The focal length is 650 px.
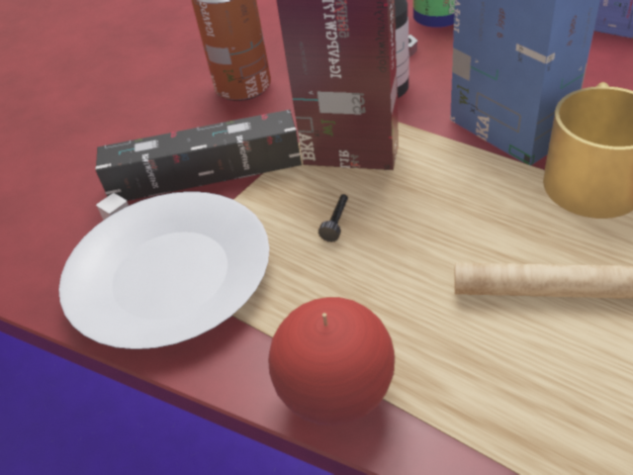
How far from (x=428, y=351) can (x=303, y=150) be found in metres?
0.246

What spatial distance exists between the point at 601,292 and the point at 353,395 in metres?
0.213

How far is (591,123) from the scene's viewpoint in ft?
1.909

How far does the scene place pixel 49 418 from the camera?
5.092ft

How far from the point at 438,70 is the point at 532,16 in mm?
226

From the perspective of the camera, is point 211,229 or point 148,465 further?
point 148,465

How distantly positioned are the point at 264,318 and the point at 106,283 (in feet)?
0.463

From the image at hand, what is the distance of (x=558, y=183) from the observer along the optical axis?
55.5 centimetres

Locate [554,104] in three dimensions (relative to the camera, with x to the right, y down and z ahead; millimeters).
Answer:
(213, -119, 576)

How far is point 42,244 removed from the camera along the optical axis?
0.609 m

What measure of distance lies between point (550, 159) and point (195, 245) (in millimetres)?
318

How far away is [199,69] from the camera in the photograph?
79.8cm

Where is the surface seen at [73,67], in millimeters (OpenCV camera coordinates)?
(-301, -211, 832)

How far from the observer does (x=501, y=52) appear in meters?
0.566

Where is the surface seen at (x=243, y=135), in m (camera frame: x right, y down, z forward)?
(-0.068, -0.096, 0.619)

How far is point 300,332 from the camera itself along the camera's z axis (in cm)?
41.0

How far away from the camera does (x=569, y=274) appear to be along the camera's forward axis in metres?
0.481

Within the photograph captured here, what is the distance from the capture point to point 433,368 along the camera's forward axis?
467mm

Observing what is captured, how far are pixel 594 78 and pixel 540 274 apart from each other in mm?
324
